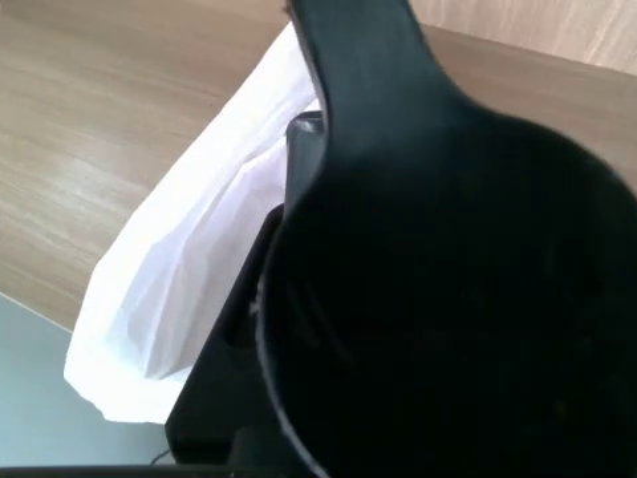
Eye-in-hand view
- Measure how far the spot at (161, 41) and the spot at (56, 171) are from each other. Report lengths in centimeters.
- Around 22 cm.
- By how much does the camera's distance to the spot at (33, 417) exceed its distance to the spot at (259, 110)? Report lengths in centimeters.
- The spot at (33, 417) is farther by 77 cm.
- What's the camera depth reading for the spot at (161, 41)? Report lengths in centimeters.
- Close to 58 cm.
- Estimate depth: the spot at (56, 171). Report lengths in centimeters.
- 51 cm.
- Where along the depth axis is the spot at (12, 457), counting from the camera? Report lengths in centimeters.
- The depth is 108 cm.
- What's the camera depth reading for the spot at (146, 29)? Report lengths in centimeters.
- 59 cm, roughly.
